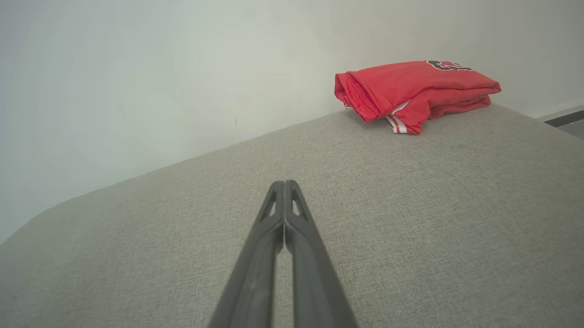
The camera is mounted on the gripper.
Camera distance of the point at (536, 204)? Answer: 18.5 centimetres.
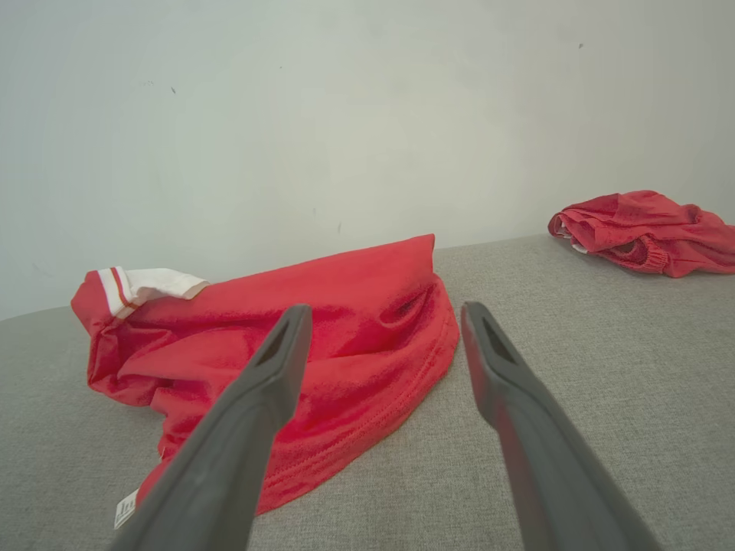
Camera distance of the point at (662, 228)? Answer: 31.9 centimetres.
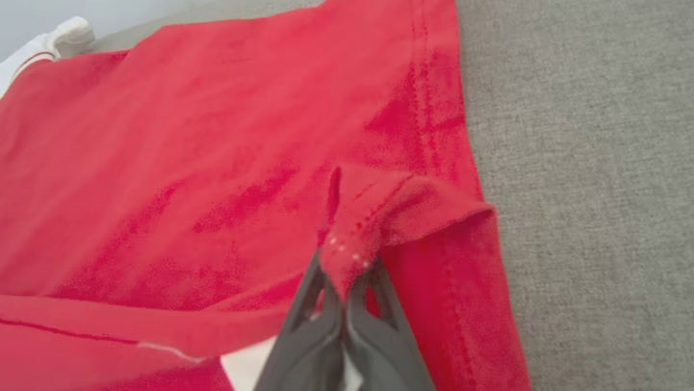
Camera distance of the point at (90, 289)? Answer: 18.5 centimetres.
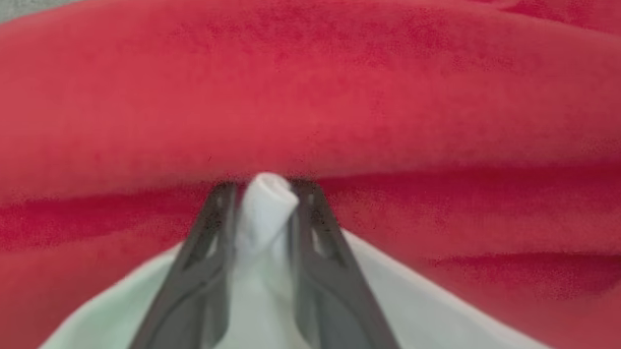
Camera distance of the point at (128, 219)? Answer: 10.0 centimetres.
